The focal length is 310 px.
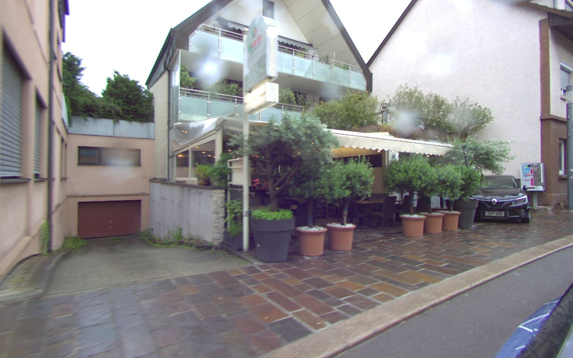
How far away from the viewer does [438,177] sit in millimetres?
7404

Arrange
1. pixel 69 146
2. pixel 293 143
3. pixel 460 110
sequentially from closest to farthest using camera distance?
pixel 293 143 < pixel 460 110 < pixel 69 146

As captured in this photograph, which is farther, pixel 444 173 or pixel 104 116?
pixel 104 116

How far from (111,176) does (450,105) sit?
18.4m

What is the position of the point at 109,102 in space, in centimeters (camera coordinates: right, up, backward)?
(-1073, 448, -1860)

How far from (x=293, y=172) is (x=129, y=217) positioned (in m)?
17.6

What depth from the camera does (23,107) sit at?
5.37m

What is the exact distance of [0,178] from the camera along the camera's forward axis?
3.97 meters

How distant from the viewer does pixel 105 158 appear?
2302 cm

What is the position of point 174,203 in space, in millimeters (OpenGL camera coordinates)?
(-4041, -838, -11178)

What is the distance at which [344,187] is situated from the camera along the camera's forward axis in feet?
18.1

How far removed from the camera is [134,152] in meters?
24.2

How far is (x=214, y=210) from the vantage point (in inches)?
258

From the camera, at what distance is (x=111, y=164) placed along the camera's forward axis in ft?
61.3

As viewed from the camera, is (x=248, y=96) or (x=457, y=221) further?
(x=457, y=221)

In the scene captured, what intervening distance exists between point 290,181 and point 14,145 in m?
4.41

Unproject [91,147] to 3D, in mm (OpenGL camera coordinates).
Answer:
(-11603, 1793, -18228)

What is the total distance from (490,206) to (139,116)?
1929 cm

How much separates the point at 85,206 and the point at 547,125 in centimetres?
2287

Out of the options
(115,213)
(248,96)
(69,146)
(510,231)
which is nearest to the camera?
(248,96)

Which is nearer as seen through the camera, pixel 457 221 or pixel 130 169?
pixel 457 221

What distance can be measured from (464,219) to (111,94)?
19936mm

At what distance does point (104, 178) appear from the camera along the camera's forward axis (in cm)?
1846
